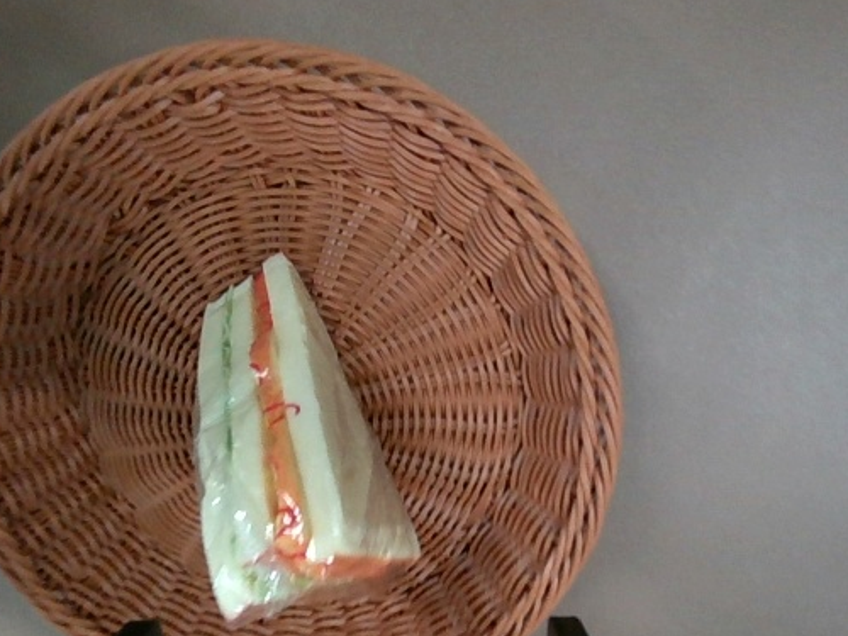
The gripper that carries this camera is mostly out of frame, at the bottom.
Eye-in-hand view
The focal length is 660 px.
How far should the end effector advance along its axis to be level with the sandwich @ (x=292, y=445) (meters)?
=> 0.068
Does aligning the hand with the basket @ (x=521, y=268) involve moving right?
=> Yes.
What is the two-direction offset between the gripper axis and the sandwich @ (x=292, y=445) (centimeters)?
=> 3.8 left, then 3.0 up
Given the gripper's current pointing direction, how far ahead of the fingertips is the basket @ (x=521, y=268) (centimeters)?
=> 11.8
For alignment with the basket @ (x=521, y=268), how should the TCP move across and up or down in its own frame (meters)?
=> 0.045 right, then 0.091 up
